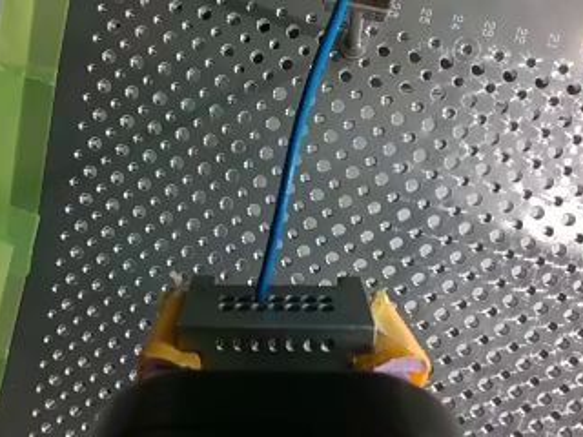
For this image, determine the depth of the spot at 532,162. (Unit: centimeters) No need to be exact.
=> 36
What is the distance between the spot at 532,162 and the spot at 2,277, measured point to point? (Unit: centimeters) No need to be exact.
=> 38
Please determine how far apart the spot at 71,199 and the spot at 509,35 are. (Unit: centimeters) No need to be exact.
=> 31
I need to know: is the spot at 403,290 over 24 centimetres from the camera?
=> Yes.
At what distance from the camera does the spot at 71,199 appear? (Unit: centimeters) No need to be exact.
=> 39
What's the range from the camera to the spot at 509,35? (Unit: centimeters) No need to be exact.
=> 35
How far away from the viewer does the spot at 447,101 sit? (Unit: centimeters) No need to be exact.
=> 36
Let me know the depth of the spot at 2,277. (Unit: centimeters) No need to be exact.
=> 40
